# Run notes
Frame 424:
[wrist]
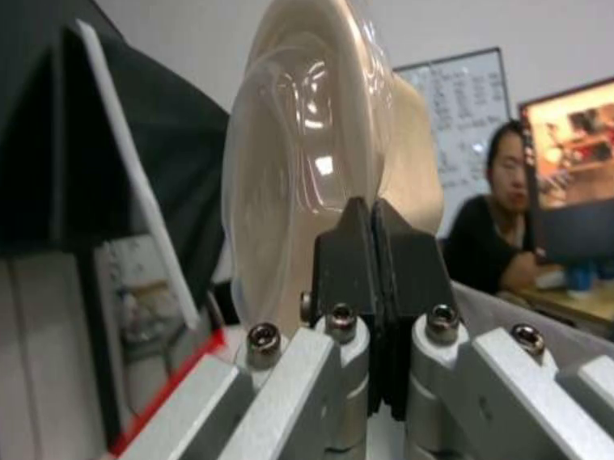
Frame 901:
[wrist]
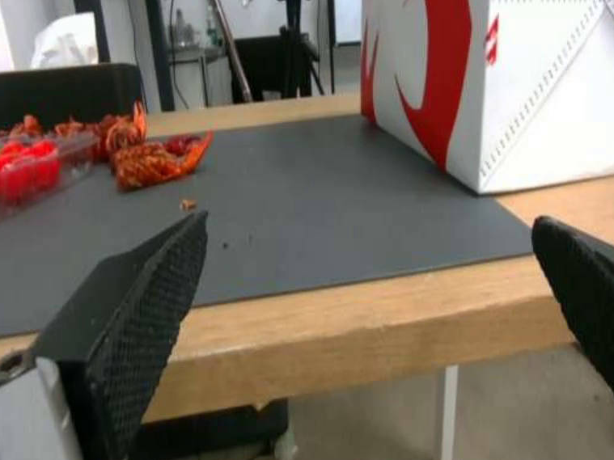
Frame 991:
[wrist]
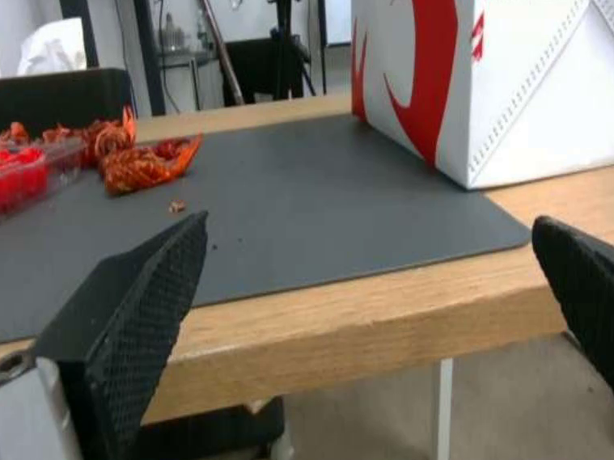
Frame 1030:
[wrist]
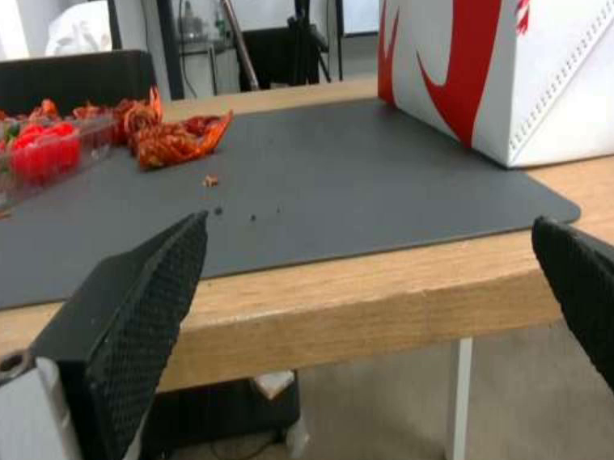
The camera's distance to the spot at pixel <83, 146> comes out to 0.38 m.
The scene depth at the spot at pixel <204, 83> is 1.90 m.
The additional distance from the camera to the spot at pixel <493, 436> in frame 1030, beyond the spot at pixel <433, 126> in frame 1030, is 0.75 m.
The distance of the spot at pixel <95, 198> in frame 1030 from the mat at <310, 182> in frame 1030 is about 0.17 m.
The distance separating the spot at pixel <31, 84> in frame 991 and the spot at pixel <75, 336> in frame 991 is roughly 0.73 m.
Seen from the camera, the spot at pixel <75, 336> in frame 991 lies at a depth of 0.07 m.
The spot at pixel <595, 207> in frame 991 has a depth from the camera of 0.22 m.
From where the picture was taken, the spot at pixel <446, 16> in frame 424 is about 2.51 m away.
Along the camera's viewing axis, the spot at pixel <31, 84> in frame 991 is 0.66 m out.
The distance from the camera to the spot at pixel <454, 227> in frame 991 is 0.22 m.
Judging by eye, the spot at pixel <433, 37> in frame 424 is 2.54 m from the camera.
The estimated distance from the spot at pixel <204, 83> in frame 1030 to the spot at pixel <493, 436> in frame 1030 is 1.62 m.
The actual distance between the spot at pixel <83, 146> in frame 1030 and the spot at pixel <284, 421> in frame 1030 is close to 0.95 m.
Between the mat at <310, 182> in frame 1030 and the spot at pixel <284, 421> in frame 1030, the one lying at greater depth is the spot at pixel <284, 421> in frame 1030.
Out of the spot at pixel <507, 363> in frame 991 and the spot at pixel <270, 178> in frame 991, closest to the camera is the spot at pixel <270, 178> in frame 991.
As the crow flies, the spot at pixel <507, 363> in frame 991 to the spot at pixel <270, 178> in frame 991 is 1.32 m.
